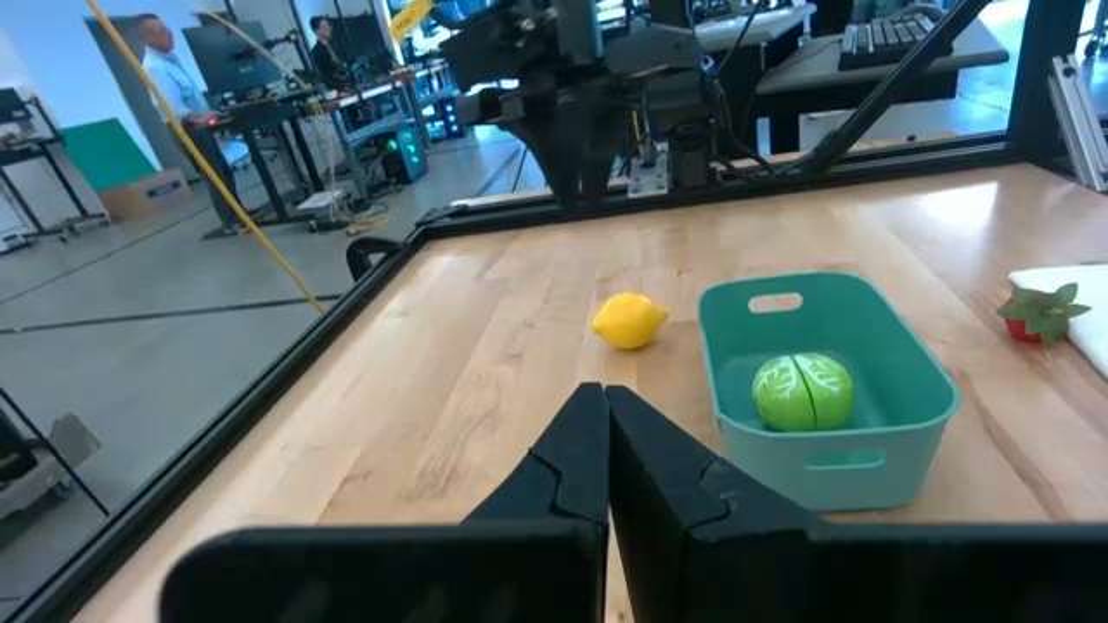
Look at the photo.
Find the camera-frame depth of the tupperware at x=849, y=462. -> 257 millimetres
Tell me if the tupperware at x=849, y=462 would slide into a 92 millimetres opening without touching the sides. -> no
